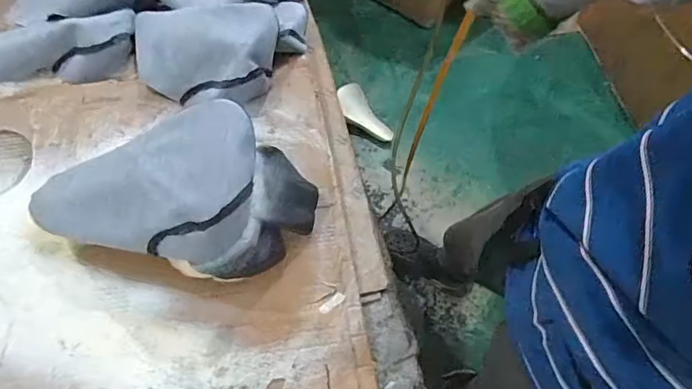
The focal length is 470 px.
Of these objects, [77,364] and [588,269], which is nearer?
[588,269]

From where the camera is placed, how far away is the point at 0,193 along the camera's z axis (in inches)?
25.45

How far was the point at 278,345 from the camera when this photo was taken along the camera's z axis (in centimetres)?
59.3

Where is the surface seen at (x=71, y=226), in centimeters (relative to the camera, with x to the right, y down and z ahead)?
(-32.4, 3.8, 54.8)

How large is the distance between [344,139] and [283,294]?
0.884 ft

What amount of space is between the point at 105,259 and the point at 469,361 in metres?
1.00

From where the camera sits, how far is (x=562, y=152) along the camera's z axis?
145.2 centimetres

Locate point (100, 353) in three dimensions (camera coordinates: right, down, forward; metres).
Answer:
(-0.301, 0.196, 0.575)

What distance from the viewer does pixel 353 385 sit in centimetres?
57.9

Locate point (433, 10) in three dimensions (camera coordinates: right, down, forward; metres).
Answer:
(0.365, -0.768, 1.939)

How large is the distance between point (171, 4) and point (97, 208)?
17.87 inches

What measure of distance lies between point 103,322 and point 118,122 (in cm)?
29.8

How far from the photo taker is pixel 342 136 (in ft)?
2.46

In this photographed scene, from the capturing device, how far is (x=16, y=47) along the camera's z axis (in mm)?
734

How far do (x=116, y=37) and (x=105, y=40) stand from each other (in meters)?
0.02

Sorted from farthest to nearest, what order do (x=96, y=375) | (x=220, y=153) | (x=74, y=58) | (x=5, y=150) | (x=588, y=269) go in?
(x=74, y=58) > (x=5, y=150) > (x=96, y=375) > (x=220, y=153) > (x=588, y=269)

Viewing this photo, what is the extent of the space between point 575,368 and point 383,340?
27.5 centimetres

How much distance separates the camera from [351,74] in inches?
70.65

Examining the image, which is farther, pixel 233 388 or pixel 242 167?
pixel 233 388

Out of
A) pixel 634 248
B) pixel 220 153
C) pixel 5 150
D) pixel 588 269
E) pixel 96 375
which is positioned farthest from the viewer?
pixel 5 150

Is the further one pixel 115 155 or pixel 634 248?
pixel 115 155

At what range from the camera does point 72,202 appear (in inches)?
21.59

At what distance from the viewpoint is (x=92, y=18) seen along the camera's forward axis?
0.75 meters
